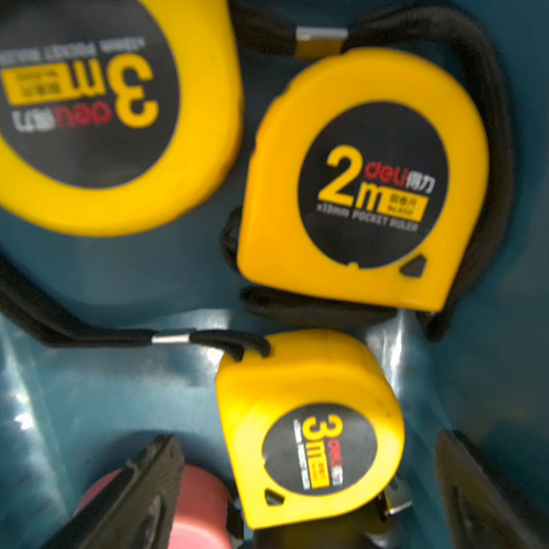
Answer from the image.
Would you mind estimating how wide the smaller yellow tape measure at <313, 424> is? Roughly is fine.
about 0.05m

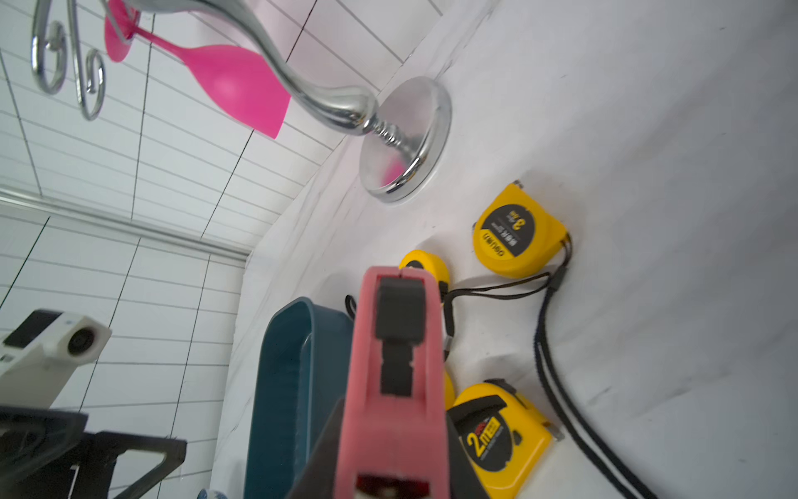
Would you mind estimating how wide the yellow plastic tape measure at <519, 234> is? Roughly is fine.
about 0.06m

